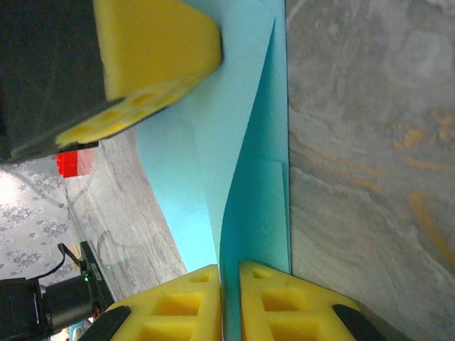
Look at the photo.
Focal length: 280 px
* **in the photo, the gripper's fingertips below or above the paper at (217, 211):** below
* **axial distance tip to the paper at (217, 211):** 2.5 centimetres
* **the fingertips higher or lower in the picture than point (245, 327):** higher
